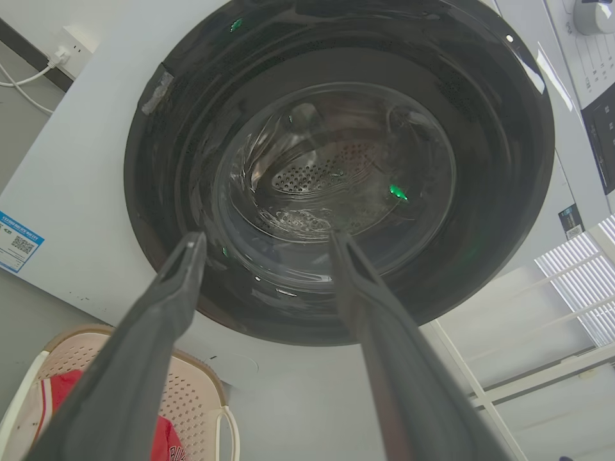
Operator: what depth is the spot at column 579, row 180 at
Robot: 467 mm from the camera.
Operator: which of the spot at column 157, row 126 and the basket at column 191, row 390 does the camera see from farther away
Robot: The basket at column 191, row 390, by depth.
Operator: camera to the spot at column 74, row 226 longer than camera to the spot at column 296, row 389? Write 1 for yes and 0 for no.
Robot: 0
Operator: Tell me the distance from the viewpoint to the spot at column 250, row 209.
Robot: Estimated at 459 mm.
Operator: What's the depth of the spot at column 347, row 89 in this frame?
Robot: Its depth is about 339 mm.
